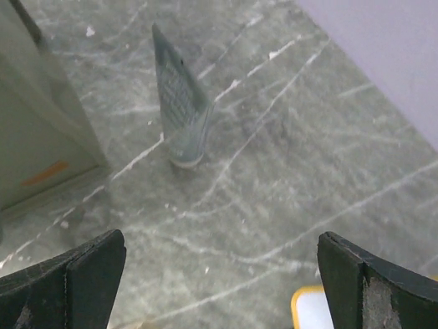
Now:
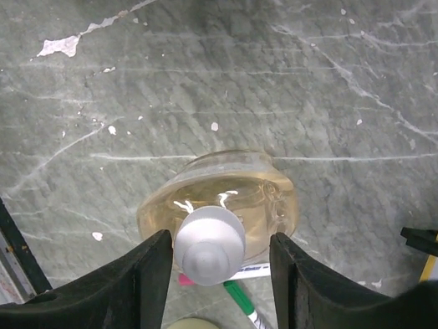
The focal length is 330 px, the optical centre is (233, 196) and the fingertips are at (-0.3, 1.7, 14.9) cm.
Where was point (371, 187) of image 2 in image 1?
[237, 313]
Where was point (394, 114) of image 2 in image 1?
[229, 255]
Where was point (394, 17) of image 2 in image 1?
[201, 197]
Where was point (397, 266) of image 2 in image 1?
out of view
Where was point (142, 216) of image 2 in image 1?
out of view
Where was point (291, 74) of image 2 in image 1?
[145, 255]
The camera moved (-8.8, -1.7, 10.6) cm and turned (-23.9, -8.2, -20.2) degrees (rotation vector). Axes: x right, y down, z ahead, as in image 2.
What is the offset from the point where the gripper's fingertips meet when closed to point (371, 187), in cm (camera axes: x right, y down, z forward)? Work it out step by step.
Same point in image 1: (237, 313)
Lens distortion: small
Corrected for the turn = (237, 313) rotated by (23.9, 8.2, 20.2) degrees = (268, 176)
Parallax in x = 268 - 371 = -103 px
Pixels from centre = 268 - 233 = 35 px
Depth = (focal length * move right - pixels from centre * move ahead) / parallax = (330 * (-8.8) - 35 * 10.6) / (-103) = (-2904 - 371) / (-103) = -3275 / (-103) = 31.8 cm
Right of the camera = (x - centre x) * depth / focal length = (371 - 233) * 31.8 / 330 = 13.3 cm
Down from the camera = (y - centre y) * depth / focal length = (187 - 196) * 31.8 / 330 = -0.9 cm
From the fingertips = (right, down, depth) - fingertips = (13.3, -0.9, 31.8) - (-0.3, 1.7, 14.9) = (13.6, -2.6, 16.9) cm
Between the fingers? no
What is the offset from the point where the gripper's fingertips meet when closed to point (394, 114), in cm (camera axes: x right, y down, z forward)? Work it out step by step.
Same point in image 1: (229, 255)
Lens distortion: small
Corrected for the turn = (229, 255) rotated by (23.9, 8.2, 20.2) degrees = (281, 121)
Parallax in x = 281 - 394 = -113 px
Pixels from centre = 281 - 233 = 48 px
Depth = (focal length * move right - pixels from centre * move ahead) / parallax = (330 * (-8.8) - 48 * 10.6) / (-113) = (-2904 - 508.8) / (-113) = -3412.8 / (-113) = 30.2 cm
Right of the camera ~ 14.9 cm
Down from the camera ~ -7.6 cm
From the fingertips = (right, down, depth) - fingertips = (14.9, -7.6, 30.2) - (-0.3, 1.7, 14.9) = (15.2, -9.3, 15.3) cm
Between the fingers? no
